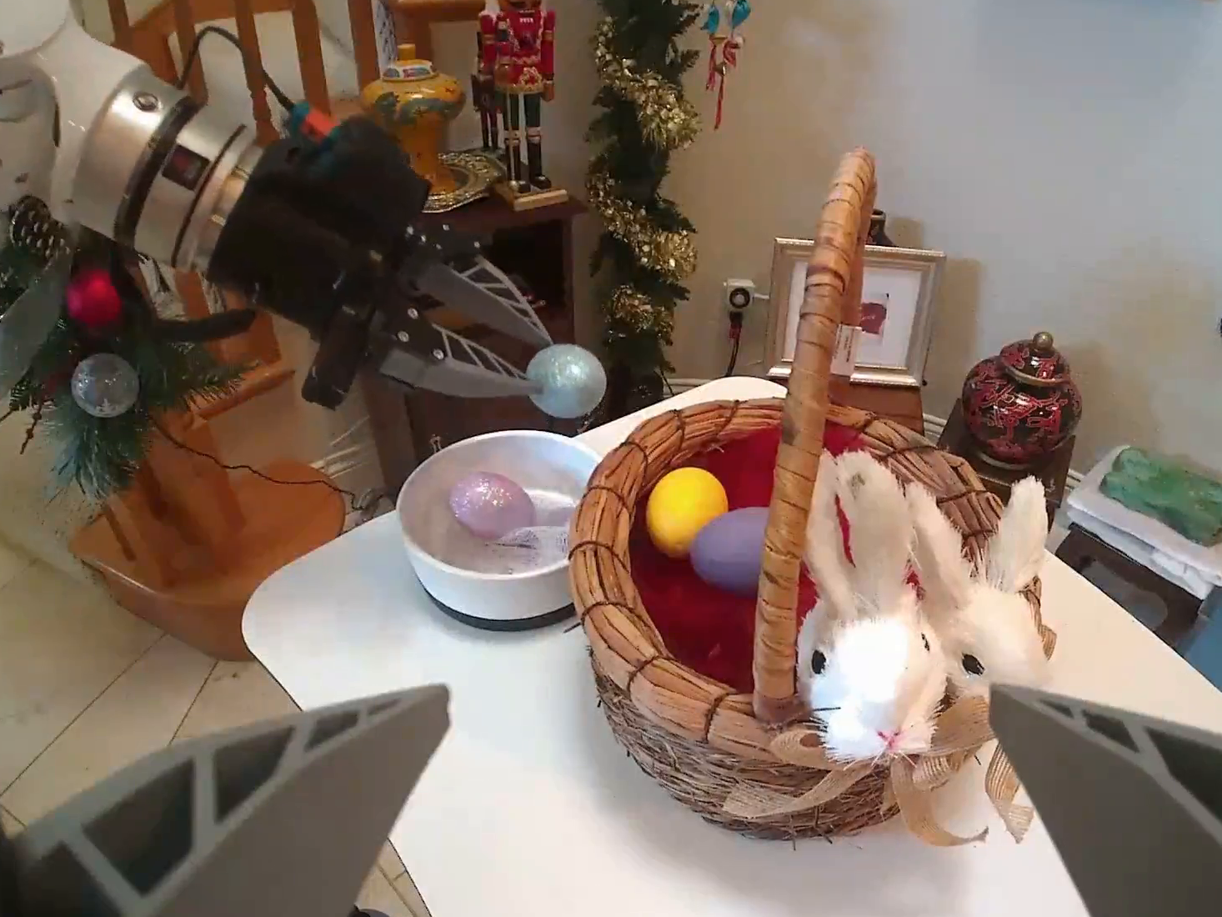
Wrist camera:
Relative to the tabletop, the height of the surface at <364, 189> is 25.9 cm.
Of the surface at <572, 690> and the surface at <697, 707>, the surface at <572, 690> is lower.
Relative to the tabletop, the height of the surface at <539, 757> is 0.0 cm.
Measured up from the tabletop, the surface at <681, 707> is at 11.8 cm.
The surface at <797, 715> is 12.9 cm above the tabletop.
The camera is 38.6 cm above the tabletop.
